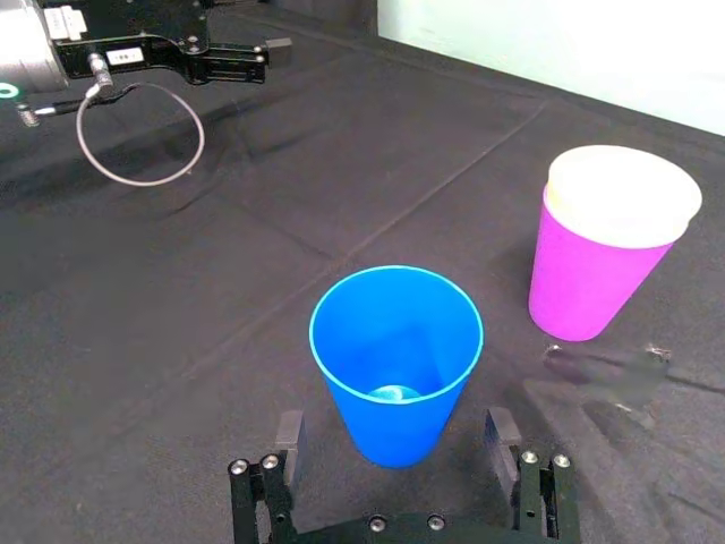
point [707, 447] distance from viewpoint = 210 mm
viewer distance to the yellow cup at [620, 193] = 201 mm
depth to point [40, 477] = 215 mm
